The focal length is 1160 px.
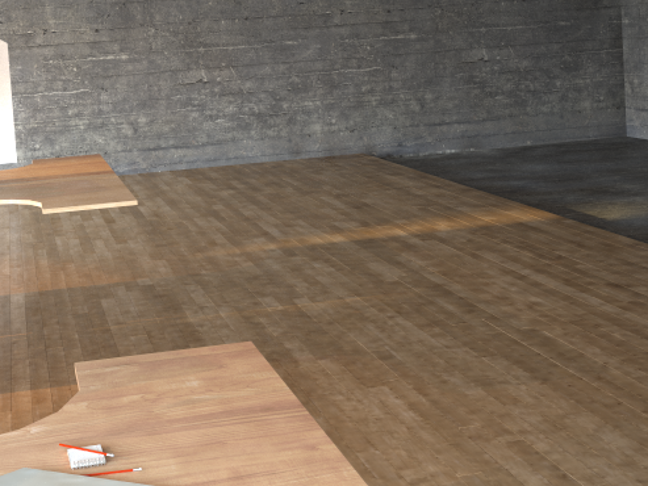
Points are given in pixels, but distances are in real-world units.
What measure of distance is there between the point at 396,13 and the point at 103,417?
10.2m

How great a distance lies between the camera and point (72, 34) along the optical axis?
11.0m

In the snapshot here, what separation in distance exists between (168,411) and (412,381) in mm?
2575

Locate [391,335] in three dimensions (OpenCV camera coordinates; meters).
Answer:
(0.29, 0.40, 5.23)

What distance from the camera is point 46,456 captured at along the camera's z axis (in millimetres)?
1909

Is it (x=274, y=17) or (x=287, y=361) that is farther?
(x=274, y=17)

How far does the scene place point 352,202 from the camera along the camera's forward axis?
29.1 ft

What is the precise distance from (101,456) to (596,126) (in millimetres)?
11386

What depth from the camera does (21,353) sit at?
17.2ft

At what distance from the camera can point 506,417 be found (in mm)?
4158

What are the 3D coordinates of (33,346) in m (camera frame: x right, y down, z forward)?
(-1.34, 0.47, 5.35)

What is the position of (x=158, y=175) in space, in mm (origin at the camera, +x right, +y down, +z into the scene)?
(-1607, -654, 11194)

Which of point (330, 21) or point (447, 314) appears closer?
point (447, 314)

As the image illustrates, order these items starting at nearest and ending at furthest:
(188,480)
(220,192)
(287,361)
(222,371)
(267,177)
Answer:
(188,480)
(222,371)
(287,361)
(220,192)
(267,177)

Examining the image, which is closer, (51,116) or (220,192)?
(220,192)

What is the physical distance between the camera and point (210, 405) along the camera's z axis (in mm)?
2119

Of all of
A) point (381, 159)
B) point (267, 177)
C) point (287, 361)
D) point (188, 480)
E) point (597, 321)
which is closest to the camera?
point (188, 480)

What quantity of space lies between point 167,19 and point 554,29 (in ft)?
13.6

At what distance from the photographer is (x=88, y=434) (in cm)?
200

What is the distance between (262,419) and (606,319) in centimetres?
355

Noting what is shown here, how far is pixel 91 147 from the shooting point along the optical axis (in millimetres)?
11256

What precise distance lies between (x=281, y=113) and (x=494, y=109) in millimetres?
2312

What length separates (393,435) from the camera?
13.2 ft
